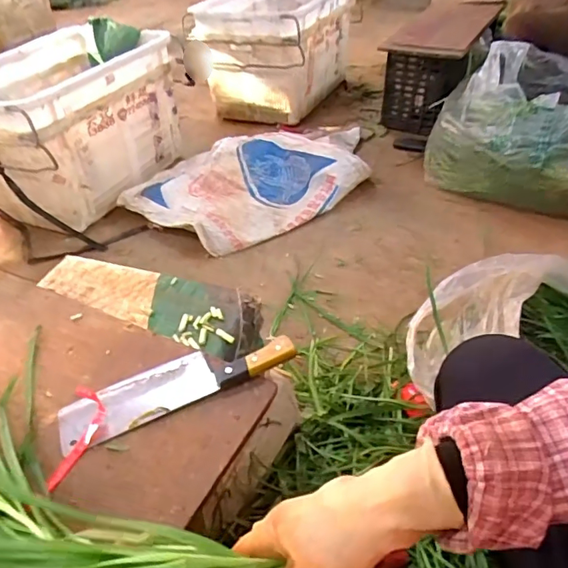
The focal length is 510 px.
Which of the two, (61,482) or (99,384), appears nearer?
(61,482)

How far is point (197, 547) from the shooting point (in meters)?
0.334

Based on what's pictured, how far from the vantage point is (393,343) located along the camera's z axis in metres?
1.099

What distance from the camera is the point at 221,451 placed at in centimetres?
51.4

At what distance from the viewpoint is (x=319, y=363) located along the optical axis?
3.495ft

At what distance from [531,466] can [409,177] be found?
4.549 ft

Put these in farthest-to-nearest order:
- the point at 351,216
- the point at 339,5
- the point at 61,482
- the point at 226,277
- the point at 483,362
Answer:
1. the point at 339,5
2. the point at 351,216
3. the point at 226,277
4. the point at 483,362
5. the point at 61,482

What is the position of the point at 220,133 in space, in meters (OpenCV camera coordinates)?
(-0.266, -0.628, 2.111)

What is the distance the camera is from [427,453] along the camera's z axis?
0.336 metres

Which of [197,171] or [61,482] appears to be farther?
[197,171]

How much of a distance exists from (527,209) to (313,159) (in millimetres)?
608

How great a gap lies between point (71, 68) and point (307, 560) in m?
1.793

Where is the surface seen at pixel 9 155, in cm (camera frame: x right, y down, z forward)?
(-72.5, -34.0, 133.1)

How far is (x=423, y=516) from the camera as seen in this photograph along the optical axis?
32.5 cm

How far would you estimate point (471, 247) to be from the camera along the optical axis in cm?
132.6

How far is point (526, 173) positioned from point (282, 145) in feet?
2.399

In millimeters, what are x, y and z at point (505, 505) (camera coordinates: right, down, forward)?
(141, 141, 322)

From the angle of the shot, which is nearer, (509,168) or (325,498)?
(325,498)

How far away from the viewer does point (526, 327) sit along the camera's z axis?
87.9 cm

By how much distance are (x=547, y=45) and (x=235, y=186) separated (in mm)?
1027

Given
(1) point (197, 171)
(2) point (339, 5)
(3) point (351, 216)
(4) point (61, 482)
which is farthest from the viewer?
(2) point (339, 5)

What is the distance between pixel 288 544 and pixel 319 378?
70.0cm

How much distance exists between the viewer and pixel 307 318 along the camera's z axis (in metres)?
1.172
